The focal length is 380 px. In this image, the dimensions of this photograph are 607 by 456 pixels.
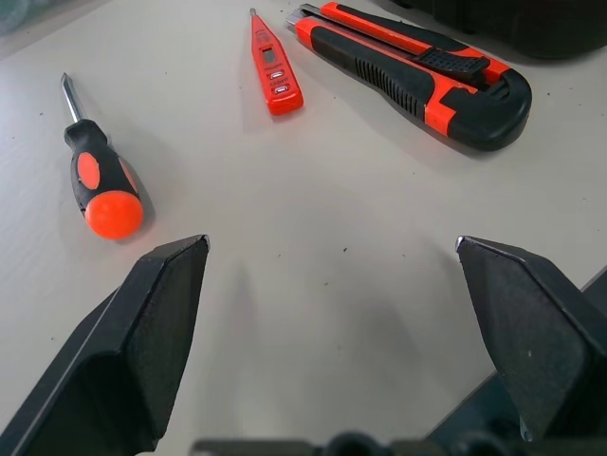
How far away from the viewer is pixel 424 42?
16.6cm

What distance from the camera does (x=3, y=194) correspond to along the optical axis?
0.585 ft

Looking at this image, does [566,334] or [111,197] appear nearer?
[566,334]

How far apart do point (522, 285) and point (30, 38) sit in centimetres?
34.3

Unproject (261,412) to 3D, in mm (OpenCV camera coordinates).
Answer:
(-12, 52, 105)

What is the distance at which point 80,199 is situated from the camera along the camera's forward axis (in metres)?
0.148

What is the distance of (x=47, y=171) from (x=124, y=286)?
0.482 feet

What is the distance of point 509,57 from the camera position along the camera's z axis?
0.167m

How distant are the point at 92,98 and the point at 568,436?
23.9 centimetres

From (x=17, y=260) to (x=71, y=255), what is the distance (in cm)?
2.8

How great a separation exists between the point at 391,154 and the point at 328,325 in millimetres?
72

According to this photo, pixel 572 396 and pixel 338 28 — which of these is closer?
pixel 572 396

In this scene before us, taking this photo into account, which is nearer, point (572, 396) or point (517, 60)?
point (572, 396)

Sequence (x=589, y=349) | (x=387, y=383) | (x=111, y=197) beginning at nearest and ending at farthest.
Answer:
(x=589, y=349)
(x=387, y=383)
(x=111, y=197)

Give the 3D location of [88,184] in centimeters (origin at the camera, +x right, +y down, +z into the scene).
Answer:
(-8.7, -1.8, 14.8)

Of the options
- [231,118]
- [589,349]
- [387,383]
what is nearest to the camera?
[589,349]

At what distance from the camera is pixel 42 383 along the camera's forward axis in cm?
5.7

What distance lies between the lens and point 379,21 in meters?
0.183

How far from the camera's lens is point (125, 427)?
64 mm

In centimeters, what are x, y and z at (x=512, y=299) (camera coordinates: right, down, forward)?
(4.3, 1.5, 7.8)

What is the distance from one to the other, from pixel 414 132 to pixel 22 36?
0.971 feet

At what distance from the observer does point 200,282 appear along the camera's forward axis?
10.1 centimetres

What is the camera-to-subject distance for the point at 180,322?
3.21 inches
